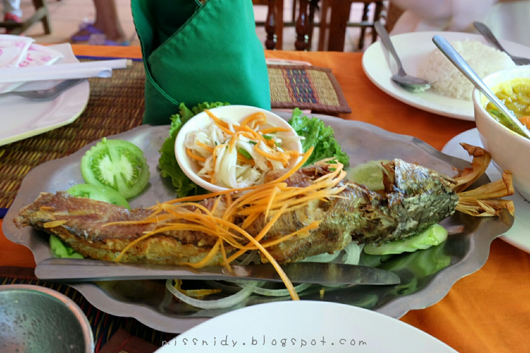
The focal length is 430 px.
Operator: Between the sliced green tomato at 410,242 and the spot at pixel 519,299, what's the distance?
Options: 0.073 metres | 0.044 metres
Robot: 0.073 metres
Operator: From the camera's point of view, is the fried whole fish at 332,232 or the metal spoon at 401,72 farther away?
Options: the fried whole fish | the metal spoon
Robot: the metal spoon
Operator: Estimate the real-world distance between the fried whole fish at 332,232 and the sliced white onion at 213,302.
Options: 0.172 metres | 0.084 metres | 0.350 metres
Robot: 0.084 metres
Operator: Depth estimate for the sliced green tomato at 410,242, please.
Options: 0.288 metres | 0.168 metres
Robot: 0.288 metres
